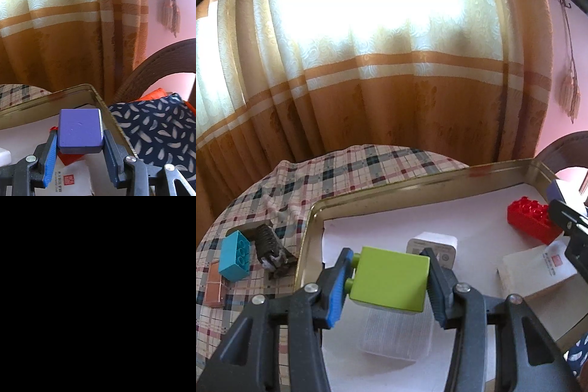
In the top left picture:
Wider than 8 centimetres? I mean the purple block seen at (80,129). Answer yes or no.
no
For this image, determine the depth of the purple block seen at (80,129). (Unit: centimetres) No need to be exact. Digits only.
11
